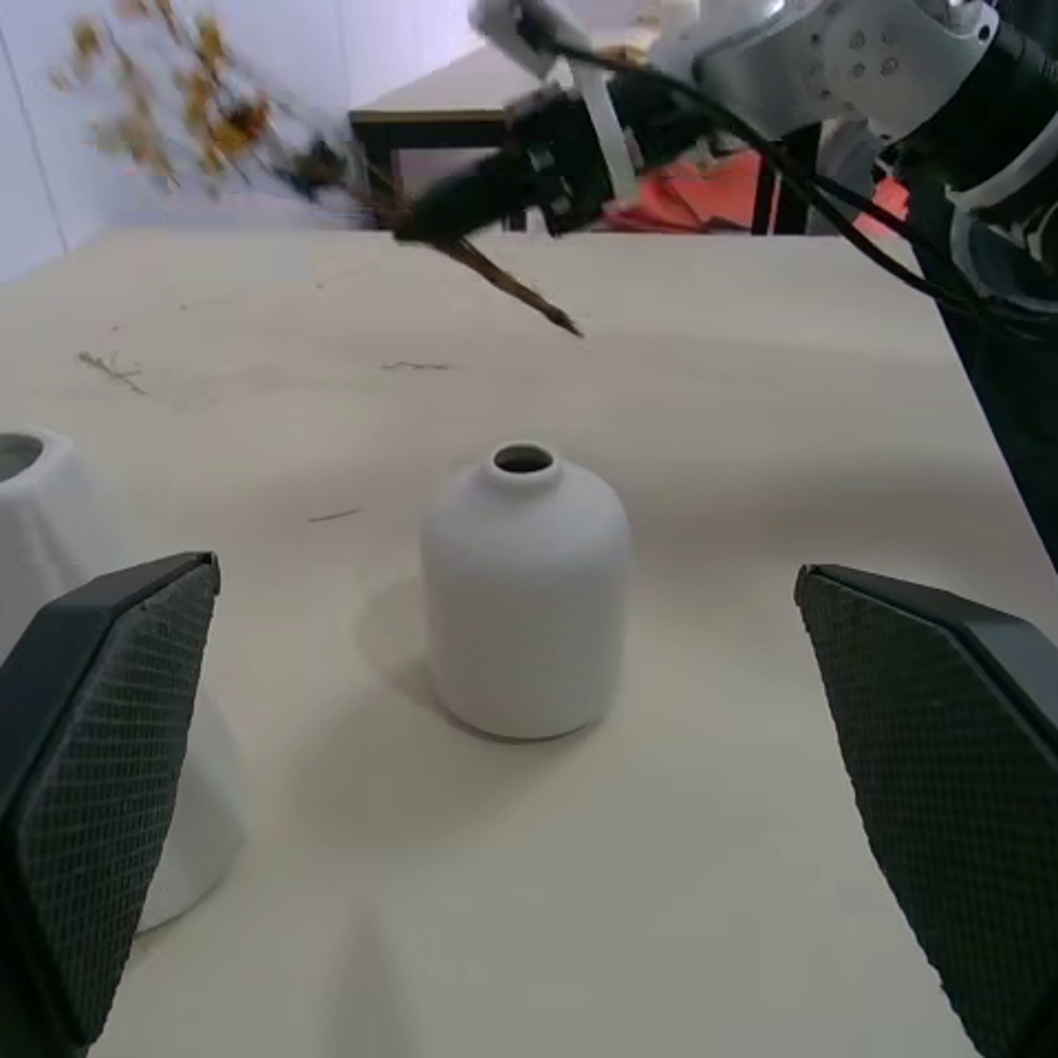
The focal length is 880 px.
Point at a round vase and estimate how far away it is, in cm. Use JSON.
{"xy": [525, 541], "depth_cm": 26.3}
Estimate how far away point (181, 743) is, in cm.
9.1
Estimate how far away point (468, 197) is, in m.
0.371
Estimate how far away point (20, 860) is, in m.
0.058
